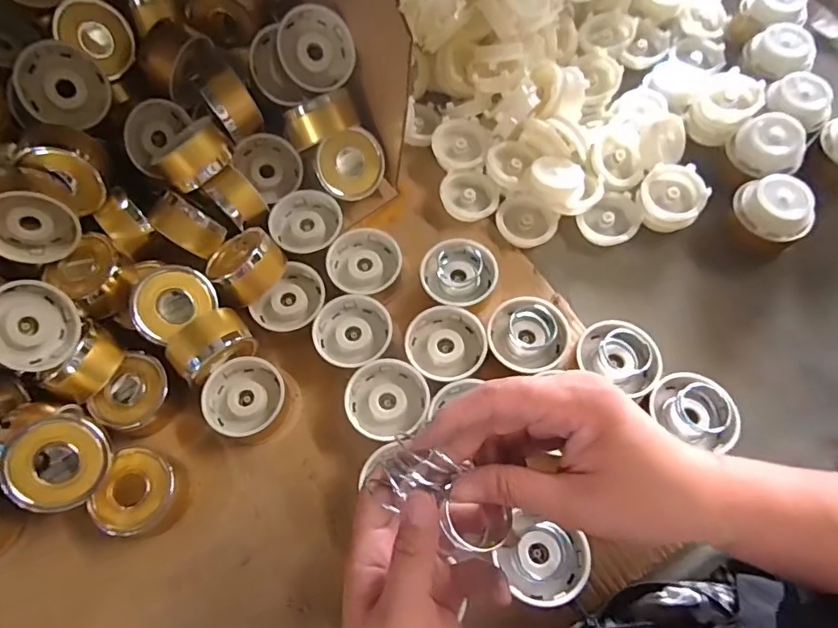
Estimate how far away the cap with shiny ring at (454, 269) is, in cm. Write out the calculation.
Edges: (419, 273), (498, 273)
Physical size ≈ 7.1 cm
Size in the image = 498 - 419 = 79 px
Focal length ≈ 530 px
Distance from the camera = focal length * physical size / size in the image = 530 * 7.1 / 79 = 47.6 cm
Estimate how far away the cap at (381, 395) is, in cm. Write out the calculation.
Edges: (343, 400), (430, 400)
Physical size ≈ 7.3 cm
Size in the image = 430 - 343 = 87 px
Distance from the camera = focal length * physical size / size in the image = 530 * 7.3 / 87 = 44.5 cm
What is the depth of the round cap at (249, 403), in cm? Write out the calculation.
Edges: (199, 399), (287, 399)
Physical size ≈ 7.5 cm
Size in the image = 287 - 199 = 88 px
Distance from the camera = focal length * physical size / size in the image = 530 * 7.5 / 88 = 45.2 cm
